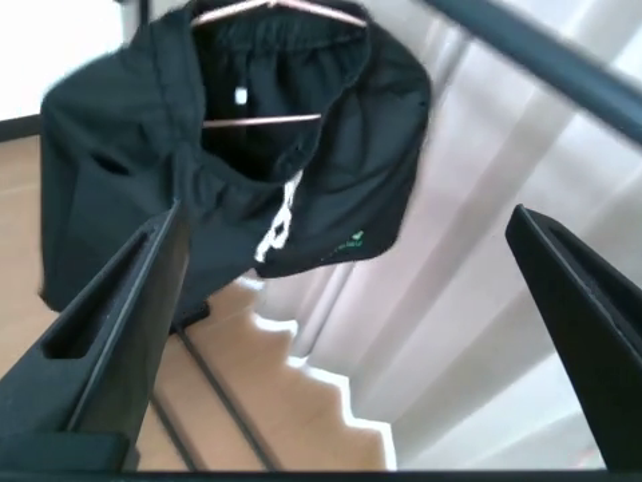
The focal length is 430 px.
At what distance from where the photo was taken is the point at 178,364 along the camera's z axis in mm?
1202

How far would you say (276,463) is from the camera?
43.95 inches

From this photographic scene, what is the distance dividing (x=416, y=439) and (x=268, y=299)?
57.8 cm

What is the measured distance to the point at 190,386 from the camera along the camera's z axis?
1176mm

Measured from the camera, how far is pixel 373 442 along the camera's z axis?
1.221 meters

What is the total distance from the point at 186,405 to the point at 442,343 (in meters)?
0.695

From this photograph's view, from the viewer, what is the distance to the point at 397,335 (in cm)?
102.4

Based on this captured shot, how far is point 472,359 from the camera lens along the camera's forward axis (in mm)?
874

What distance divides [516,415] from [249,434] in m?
0.668

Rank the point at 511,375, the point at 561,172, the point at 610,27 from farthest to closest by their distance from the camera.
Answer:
1. the point at 511,375
2. the point at 561,172
3. the point at 610,27

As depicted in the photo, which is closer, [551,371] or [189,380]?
[551,371]

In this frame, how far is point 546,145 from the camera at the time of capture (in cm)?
59.5

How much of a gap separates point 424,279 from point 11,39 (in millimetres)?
1487

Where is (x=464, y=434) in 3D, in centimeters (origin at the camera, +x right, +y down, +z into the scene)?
(33.7, 45.4, 101.0)

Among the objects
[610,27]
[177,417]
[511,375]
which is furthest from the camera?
[177,417]

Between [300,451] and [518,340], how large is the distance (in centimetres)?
67.7

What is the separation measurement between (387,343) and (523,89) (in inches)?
26.72

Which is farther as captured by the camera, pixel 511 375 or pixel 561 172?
pixel 511 375

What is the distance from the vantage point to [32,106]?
1.538m

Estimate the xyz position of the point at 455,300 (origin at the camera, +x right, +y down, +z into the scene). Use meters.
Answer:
(0.259, 0.115, 0.836)

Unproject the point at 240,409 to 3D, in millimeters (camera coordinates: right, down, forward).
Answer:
(-224, 463, 1183)

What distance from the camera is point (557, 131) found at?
0.572 meters
